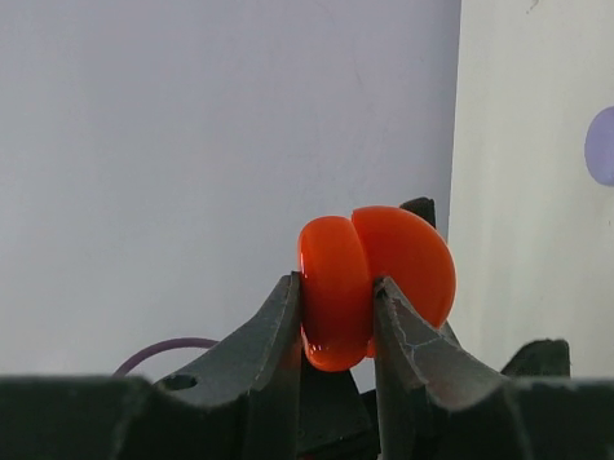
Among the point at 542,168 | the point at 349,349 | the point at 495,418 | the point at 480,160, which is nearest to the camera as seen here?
the point at 495,418

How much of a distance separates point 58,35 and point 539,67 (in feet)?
2.220

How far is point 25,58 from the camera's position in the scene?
777mm

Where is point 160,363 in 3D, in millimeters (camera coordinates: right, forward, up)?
(-252, 899, -233)

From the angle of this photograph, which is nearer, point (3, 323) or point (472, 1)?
point (472, 1)

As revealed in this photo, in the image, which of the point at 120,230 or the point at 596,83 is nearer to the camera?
the point at 596,83

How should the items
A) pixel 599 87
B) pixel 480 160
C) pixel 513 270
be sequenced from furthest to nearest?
1. pixel 480 160
2. pixel 513 270
3. pixel 599 87

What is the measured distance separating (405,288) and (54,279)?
86.2 cm

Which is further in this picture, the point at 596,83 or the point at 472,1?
the point at 472,1

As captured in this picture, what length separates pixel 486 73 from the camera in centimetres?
57.6

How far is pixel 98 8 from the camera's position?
75.2 cm

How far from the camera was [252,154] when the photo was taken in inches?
31.67

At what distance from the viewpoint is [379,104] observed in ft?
2.534

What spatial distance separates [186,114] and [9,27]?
0.277m

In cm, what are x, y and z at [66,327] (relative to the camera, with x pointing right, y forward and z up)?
(-41.5, 90.6, -16.9)

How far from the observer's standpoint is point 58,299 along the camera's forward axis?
35.07 inches

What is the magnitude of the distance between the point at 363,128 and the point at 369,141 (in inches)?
0.86

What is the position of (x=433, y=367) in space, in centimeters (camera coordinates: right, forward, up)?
(2.1, 8.0, -2.2)

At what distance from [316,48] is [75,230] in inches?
19.16

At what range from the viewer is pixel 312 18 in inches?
29.24

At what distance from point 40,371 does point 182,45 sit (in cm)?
62.6

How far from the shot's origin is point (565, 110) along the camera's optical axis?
0.381m

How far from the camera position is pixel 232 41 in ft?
2.483
